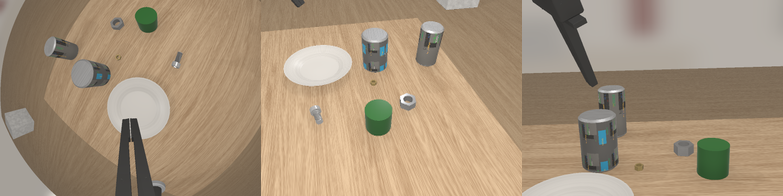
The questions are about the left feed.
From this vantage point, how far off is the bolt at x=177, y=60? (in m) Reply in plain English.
Estimated at 0.28 m.

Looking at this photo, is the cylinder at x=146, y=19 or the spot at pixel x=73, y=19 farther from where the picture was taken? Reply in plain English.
Farther: the spot at pixel x=73, y=19

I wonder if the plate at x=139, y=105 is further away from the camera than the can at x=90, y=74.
Yes.

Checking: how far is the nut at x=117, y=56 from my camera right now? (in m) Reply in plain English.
0.34 m.

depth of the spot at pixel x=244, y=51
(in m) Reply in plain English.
The camera is 0.22 m from the spot at pixel x=244, y=51.

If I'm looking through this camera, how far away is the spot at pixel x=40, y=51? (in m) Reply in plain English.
The spot at pixel x=40, y=51 sits about 1.27 m away.

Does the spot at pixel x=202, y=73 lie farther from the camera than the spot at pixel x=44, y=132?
No.

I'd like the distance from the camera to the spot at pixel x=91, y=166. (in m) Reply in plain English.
The depth is 1.30 m.

